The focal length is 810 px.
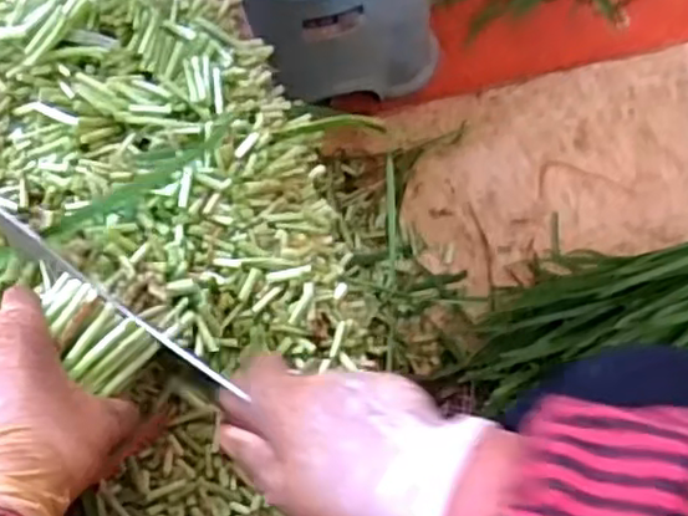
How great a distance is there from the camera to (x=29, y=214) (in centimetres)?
46.0

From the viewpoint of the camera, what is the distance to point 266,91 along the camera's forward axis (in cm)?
53.3

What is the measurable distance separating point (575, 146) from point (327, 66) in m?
0.255

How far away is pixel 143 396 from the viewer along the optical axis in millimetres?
457

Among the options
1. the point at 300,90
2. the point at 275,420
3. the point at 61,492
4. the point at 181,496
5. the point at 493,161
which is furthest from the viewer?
the point at 493,161

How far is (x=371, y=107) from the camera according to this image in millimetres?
846

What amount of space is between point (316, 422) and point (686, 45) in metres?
0.675

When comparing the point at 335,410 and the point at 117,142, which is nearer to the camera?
the point at 335,410

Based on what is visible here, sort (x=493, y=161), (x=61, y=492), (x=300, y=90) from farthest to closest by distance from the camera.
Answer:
(x=493, y=161) > (x=300, y=90) > (x=61, y=492)

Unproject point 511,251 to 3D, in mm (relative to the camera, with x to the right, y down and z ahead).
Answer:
(154, -2, 819)

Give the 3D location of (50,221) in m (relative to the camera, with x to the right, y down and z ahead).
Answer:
(-0.169, -0.021, 0.456)

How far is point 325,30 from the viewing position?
728 mm

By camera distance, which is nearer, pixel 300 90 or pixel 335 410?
pixel 335 410

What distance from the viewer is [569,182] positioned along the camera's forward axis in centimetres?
84.1

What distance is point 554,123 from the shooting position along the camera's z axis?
2.796 ft

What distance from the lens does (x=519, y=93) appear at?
0.857 m

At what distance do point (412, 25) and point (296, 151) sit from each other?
32.5cm

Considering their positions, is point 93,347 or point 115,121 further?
point 115,121

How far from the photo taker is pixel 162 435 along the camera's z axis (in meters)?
0.449

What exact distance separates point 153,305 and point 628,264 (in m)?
0.504

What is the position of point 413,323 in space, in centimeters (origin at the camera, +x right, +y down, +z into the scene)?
(6.4, 6.5, 80.1)

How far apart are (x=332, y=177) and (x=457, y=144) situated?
0.123 meters

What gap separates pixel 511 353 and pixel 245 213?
367 mm
